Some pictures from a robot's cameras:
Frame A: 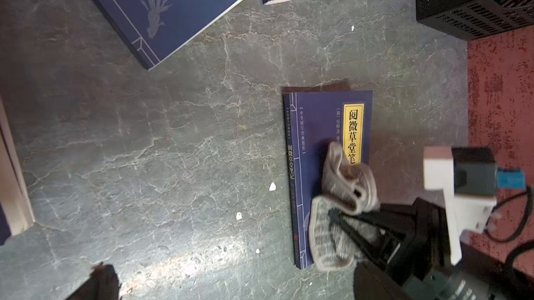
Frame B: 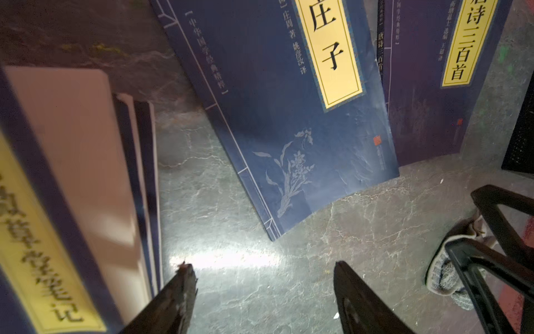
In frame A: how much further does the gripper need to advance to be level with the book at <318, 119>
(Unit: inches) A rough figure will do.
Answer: 8
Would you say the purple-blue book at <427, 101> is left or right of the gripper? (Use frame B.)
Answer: right
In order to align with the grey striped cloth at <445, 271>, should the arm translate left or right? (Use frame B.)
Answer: right
